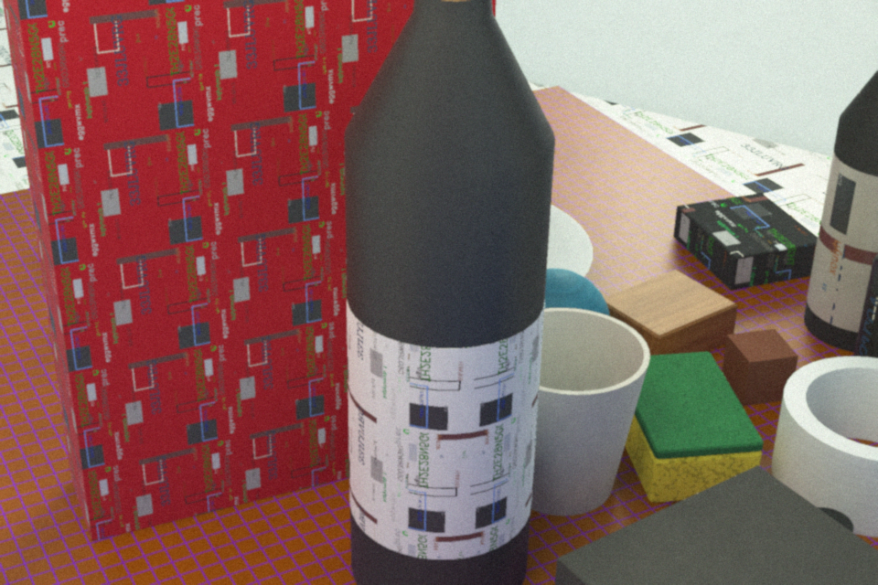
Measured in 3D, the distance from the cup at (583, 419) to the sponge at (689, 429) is 81 mm.
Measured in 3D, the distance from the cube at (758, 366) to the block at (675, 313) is 69 mm.
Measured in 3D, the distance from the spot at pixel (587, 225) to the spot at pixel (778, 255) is 147 mm.
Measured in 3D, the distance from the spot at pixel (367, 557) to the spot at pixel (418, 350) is 130 mm.
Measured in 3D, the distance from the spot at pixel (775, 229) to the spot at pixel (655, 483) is 295 mm.
